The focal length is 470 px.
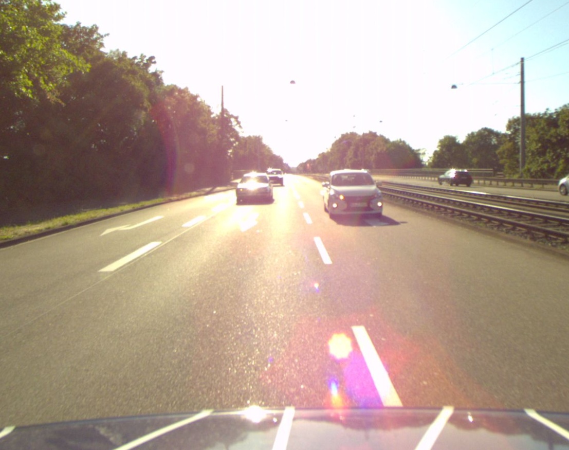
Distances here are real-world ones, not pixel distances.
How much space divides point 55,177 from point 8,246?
514 inches

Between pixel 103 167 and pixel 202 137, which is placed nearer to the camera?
pixel 103 167

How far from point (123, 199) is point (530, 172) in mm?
35893

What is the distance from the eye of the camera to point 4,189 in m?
19.4

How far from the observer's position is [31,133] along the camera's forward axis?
70.1 ft

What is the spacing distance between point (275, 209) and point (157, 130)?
59.1 ft

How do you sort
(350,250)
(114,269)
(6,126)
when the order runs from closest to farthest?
(114,269), (350,250), (6,126)

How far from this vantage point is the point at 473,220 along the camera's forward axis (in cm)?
1350

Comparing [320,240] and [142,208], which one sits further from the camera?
[142,208]

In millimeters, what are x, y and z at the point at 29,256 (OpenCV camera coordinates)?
(-5403, 629, 10080)

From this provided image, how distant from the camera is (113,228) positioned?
47.6 ft

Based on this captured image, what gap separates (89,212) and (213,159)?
32.3m

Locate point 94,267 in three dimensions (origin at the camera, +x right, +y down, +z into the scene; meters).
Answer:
(-3.47, 0.73, 8.69)

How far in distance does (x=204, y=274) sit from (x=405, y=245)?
14.1 ft

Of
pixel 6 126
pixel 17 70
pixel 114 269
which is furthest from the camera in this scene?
pixel 6 126

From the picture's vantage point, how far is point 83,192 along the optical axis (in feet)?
80.3

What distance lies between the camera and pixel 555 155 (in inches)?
1551

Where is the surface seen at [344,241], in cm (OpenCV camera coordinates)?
(132, 34, 1044)

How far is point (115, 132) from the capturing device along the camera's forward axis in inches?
1063

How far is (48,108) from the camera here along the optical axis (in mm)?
19730

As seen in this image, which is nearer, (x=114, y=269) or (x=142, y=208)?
(x=114, y=269)

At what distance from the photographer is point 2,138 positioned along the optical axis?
1936 cm

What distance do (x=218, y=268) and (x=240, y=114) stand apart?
191 ft
